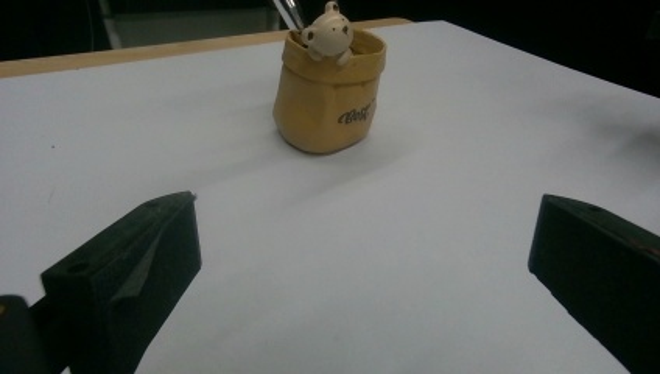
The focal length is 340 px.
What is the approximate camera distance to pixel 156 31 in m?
1.496

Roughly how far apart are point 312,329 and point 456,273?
91 mm

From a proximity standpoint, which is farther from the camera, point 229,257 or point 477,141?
point 477,141

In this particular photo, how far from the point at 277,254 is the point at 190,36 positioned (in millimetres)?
1714

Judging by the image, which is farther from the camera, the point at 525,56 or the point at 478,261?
the point at 525,56

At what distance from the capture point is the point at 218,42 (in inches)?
19.06

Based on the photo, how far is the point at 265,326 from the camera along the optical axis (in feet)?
0.521

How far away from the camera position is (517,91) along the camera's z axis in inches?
16.51

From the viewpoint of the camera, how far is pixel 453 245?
8.37 inches

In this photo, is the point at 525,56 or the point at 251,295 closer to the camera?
the point at 251,295

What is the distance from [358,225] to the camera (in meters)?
0.216

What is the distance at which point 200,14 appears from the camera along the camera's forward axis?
5.132ft

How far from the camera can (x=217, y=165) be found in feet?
0.806

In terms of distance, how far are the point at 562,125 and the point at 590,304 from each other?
1.172ft

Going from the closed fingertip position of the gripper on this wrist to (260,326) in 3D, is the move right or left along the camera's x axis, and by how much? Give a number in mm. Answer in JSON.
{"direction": "left", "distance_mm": 42}

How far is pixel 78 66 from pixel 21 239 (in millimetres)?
287

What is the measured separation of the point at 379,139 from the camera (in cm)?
29.7

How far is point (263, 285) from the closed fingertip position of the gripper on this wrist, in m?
0.088

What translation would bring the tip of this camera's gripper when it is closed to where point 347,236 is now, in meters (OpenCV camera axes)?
(0.001, 0.022, 0.095)

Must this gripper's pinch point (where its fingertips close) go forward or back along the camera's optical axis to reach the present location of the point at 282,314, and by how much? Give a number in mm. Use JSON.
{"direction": "forward", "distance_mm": 51}

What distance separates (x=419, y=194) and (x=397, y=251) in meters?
0.060

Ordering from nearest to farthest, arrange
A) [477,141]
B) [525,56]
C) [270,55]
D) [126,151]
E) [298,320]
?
[298,320] < [126,151] < [477,141] < [270,55] < [525,56]

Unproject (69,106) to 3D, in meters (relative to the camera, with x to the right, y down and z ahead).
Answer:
(-0.222, -0.069, 0.284)

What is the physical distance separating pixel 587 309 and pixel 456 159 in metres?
0.224

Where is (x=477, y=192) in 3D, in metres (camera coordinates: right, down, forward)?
(0.111, 0.004, 0.256)

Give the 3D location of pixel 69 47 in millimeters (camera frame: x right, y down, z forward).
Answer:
(-1067, -572, 1367)

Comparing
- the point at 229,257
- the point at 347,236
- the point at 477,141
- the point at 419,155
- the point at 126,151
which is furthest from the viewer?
the point at 477,141
